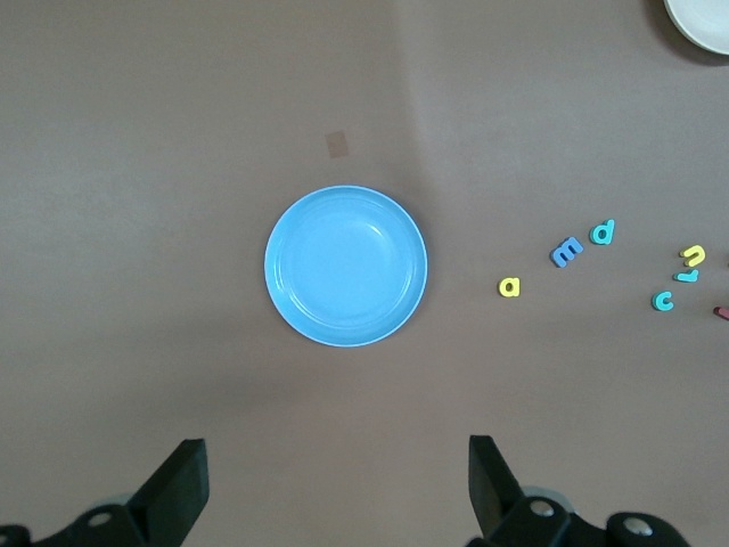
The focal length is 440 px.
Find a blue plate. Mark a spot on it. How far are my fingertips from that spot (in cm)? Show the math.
Where the fingertips would meet: at (340, 445), depth ≈ 16.4 cm
Blue plate: at (345, 267), depth ≈ 55.6 cm
Ahead = object depth − fingertip depth = 55.6 − 16.4 = 39.2 cm
Right of the fingertips ≈ -1.8 cm
Down from the fingertips ≈ -7.6 cm
Distance = √(ahead² + right² + down²) = √(39.2² + (-1.8)² + (-7.6)²) = 40.0 cm
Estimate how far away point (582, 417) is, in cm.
59.3
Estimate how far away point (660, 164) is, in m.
0.550
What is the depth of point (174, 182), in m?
0.548
